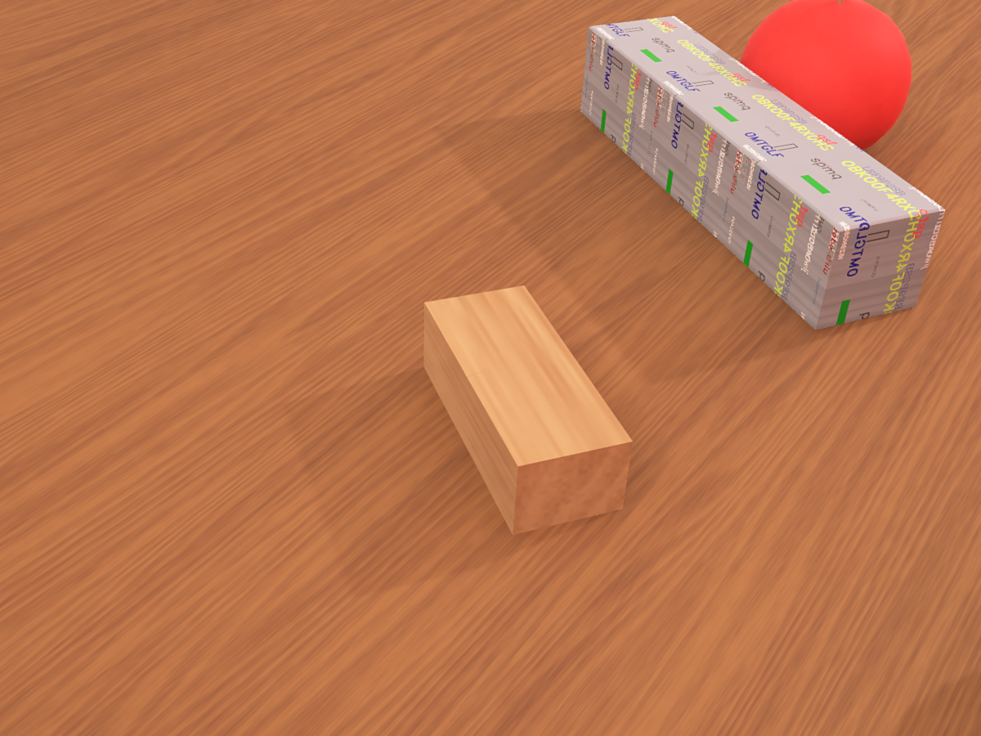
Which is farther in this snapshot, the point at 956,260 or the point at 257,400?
the point at 956,260

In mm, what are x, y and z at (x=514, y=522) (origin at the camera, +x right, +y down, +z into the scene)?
(7, 42, 326)

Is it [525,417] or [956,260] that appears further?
[956,260]

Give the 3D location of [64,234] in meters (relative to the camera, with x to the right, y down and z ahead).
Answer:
(-0.156, -0.049, 0.443)

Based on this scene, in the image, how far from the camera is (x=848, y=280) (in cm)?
40.4

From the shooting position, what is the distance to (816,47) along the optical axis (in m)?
0.473

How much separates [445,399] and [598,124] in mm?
207

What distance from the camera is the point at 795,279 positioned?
1.367 feet

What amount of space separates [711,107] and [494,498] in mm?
198

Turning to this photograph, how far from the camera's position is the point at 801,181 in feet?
1.357

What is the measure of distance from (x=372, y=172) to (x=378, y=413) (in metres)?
0.154

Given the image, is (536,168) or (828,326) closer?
(828,326)

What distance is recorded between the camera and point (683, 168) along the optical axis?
0.470 metres

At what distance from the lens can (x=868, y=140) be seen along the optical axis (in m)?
0.492

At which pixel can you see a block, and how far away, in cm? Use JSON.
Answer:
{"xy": [525, 410], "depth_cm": 33.3}

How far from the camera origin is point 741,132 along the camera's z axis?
0.442 m

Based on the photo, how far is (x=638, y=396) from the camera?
38.0 centimetres

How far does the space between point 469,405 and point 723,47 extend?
340mm
